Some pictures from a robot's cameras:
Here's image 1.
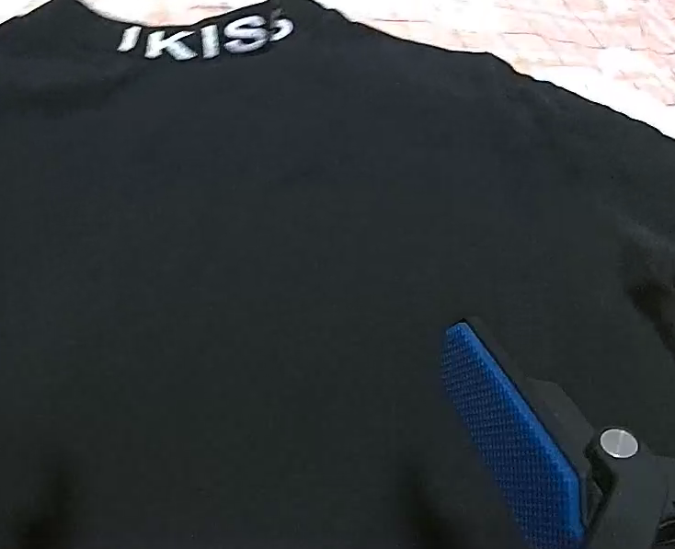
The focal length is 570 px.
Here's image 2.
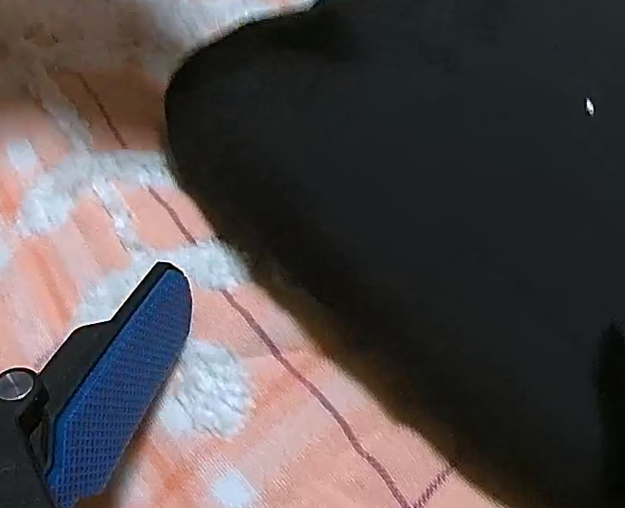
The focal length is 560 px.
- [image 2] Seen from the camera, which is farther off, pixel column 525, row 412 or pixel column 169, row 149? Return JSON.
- {"estimate": "pixel column 169, row 149"}
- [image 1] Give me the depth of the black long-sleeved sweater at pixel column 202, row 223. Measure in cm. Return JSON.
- {"estimate_cm": 21.2}
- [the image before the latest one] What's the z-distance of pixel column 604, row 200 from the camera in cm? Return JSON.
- {"estimate_cm": 28.2}
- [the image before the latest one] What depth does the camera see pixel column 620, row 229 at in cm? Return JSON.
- {"estimate_cm": 26.8}
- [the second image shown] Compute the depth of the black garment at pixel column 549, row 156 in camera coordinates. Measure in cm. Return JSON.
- {"estimate_cm": 14.8}
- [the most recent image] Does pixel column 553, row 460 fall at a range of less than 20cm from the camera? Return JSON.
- {"estimate": true}
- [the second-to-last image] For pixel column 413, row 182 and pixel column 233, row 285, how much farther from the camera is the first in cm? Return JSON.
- {"estimate_cm": 4.9}
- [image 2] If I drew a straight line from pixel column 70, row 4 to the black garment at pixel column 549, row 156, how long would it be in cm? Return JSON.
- {"estimate_cm": 17.1}
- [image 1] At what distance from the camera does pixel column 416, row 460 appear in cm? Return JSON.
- {"estimate_cm": 18.6}
